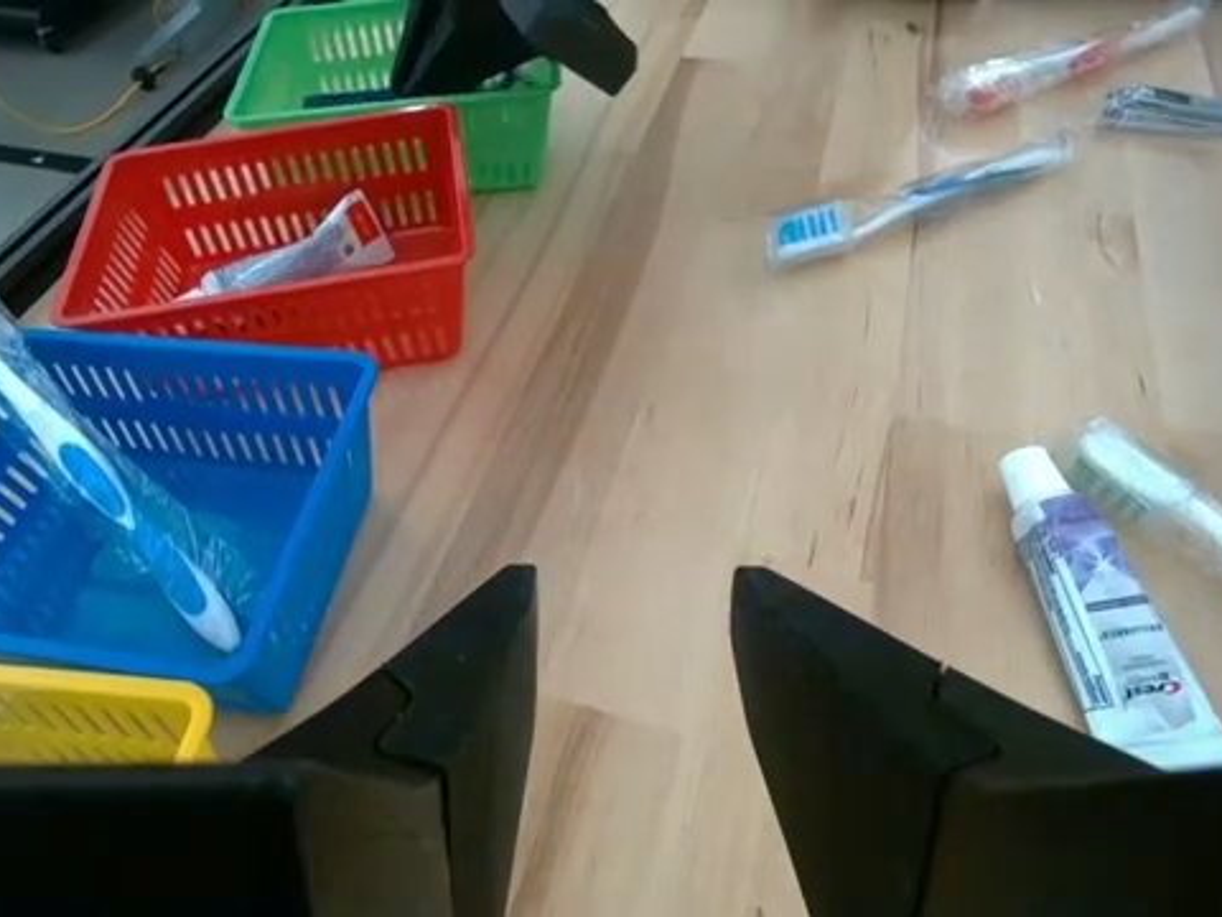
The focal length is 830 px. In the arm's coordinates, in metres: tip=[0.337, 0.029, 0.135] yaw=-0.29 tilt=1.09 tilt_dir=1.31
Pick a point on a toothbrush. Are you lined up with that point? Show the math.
Toothbrush: pixel (77, 459)
Spot straight below the gripper: (635, 904)
Gap right in the image ≈ -0.173 m
Gap up in the image ≈ 0.119 m
Image right, in the arm's axes = (cos(yaw), sin(yaw)) = (cos(-0.29), sin(-0.29)) = (0.958, -0.286)
Image up, in the arm's axes = (-sin(yaw), cos(yaw)) = (0.286, 0.958)
Move = gap right × image right + gap up × image up = -0.173 × (0.958, -0.286) + 0.119 × (0.286, 0.958) = (-0.132, 0.163) m
Target = tip + move = (0.337, 0.029) + (-0.132, 0.163) = (0.205, 0.192) m
Distance to move = √((-0.132)² + 0.163²) = 0.210 m
Lined up (within 0.02 m)? 0.210 ≥ 0.02, so no
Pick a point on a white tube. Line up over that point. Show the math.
White tube: pixel (294, 250)
Spot straight below the gripper: (635, 904)
Gap right in the image ≈ -0.133 m
Gap up in the image ≈ 0.247 m
Image right, in the arm's axes = (cos(yaw), sin(yaw)) = (cos(-0.29), sin(-0.29)) = (0.958, -0.286)
Image up, in the arm's axes = (-sin(yaw), cos(yaw)) = (0.286, 0.958)
Move = gap right × image right + gap up × image up = -0.133 × (0.958, -0.286) + 0.247 × (0.286, 0.958) = (-0.057, 0.275) m
Target = tip + move = (0.337, 0.029) + (-0.057, 0.275) = (0.280, 0.304) m
Distance to move = √((-0.057)² + 0.275²) = 0.281 m
Lined up to begin with (within 0.02 m)? 0.281 ≥ 0.02, so no
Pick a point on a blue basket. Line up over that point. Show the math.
Blue basket: pixel (39, 566)
Spot straight below the gripper: (635, 904)
Gap right in the image ≈ -0.206 m
Gap up in the image ≈ 0.111 m
Image right, in the arm's axes = (cos(yaw), sin(yaw)) = (cos(-0.29), sin(-0.29)) = (0.958, -0.286)
Image up, in the arm's axes = (-sin(yaw), cos(yaw)) = (0.286, 0.958)
Move = gap right × image right + gap up × image up = -0.206 × (0.958, -0.286) + 0.111 × (0.286, 0.958) = (-0.166, 0.165) m
Target = tip + move = (0.337, 0.029) + (-0.166, 0.165) = (0.171, 0.194) m
Distance to move = √((-0.166)² + 0.165²) = 0.234 m
Lined up to begin with (within 0.02 m)? 0.234 ≥ 0.02, so no
